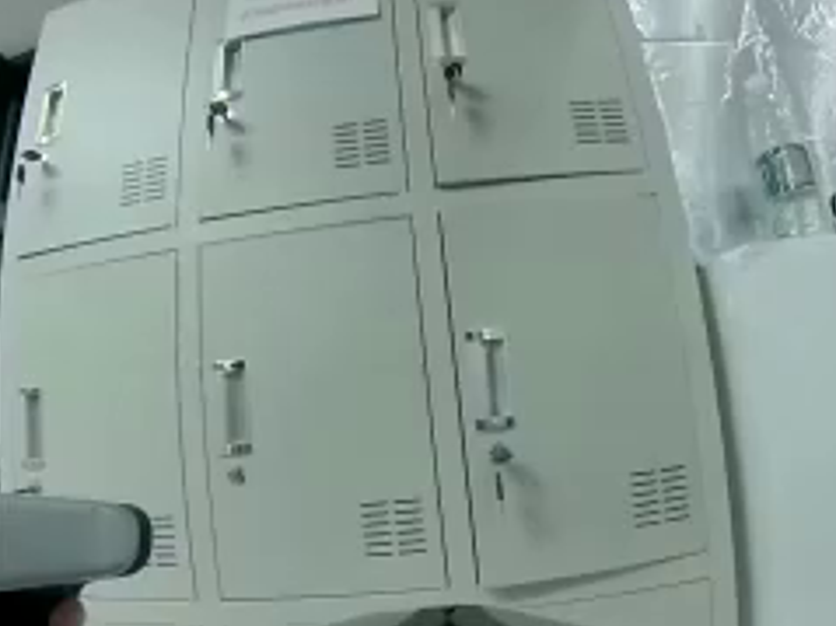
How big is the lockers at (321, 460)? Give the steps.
Actual size ≈ 40.8 cm
Edges: (301, 232), (333, 591)
Size in pixels = √((333 − 301)² + (591 − 232)²) = 360 px
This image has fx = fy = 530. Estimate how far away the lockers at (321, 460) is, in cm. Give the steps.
Distance = focal length × actual size / size in pixels = 530 × 40.8 / 360 = 60.1 cm
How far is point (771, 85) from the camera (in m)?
0.636
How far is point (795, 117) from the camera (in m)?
0.642
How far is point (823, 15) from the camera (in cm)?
67.9
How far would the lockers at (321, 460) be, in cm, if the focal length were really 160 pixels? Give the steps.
Distance = focal length × actual size / size in pixels = 160 × 40.8 / 360 = 18.1 cm
